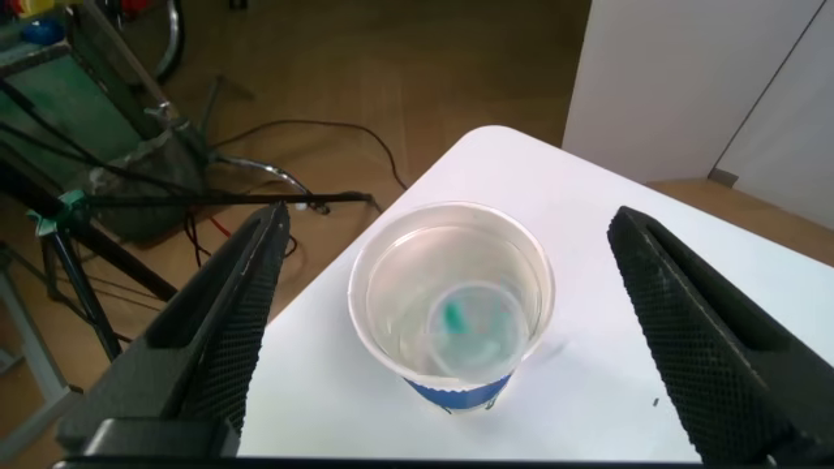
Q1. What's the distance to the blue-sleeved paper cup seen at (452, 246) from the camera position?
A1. Approx. 17.9 centimeters

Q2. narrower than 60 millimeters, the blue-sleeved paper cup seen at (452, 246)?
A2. No

